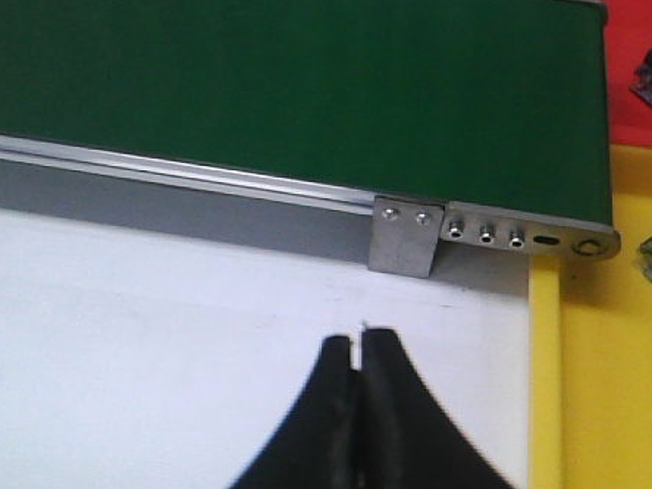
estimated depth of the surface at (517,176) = 33.7 centimeters
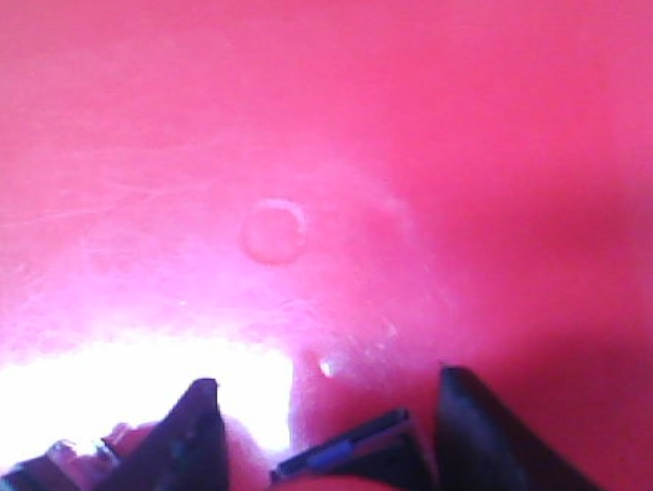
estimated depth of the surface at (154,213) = 17.1 centimeters
